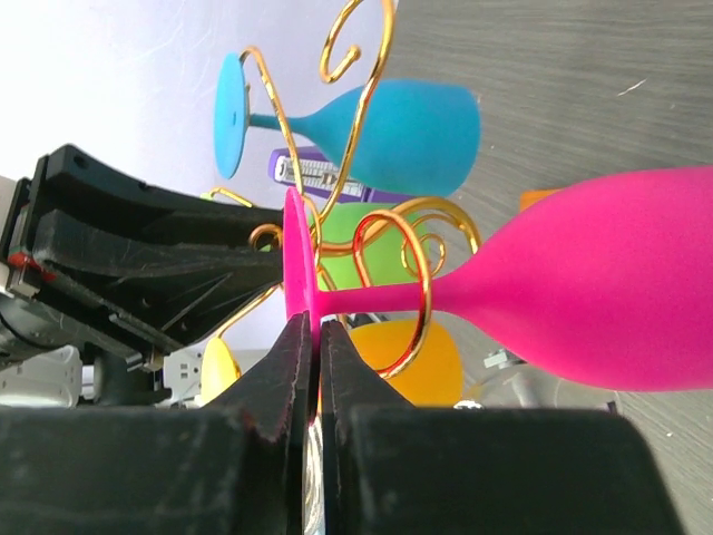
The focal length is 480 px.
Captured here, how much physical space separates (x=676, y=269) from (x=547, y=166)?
407 millimetres

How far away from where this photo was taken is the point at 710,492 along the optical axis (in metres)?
0.376

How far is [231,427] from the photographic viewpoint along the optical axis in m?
0.036

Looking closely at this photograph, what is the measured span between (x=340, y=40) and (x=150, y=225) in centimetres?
67.9

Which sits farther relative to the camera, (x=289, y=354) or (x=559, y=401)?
(x=559, y=401)

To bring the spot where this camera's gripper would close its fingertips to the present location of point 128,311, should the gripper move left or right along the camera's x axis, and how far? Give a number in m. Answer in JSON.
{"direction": "left", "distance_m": 0.095}

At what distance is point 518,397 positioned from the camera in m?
0.505

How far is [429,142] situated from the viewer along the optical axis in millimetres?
323

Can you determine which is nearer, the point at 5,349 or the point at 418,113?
the point at 5,349

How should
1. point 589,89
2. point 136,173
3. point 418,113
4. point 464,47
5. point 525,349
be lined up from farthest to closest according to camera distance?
point 136,173 → point 464,47 → point 589,89 → point 418,113 → point 525,349

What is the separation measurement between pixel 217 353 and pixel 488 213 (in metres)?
0.387

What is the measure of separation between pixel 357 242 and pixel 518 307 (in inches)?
5.13

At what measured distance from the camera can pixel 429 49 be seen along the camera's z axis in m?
0.675

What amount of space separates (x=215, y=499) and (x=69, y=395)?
497 mm

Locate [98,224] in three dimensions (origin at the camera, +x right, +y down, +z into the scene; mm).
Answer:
(-126, -21, 227)

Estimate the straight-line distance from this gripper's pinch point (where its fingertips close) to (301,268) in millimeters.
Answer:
18

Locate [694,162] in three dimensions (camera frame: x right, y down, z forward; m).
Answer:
(0.265, -0.083, 0.392)

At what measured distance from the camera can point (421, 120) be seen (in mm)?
319

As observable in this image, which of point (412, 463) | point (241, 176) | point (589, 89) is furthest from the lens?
point (241, 176)

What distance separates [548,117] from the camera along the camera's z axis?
50.8 cm

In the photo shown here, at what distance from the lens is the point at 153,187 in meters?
0.236

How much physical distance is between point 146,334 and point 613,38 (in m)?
0.469

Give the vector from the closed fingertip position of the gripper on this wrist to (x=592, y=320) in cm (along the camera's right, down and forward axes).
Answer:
(7.7, -0.3, -1.2)

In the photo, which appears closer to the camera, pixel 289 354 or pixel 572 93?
pixel 289 354

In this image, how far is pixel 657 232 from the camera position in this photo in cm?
13.5

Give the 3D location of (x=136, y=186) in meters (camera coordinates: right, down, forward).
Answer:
(-0.109, -0.040, 0.231)

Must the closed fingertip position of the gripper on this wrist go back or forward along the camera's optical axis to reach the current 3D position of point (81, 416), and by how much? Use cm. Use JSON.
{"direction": "back", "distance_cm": 11.6}
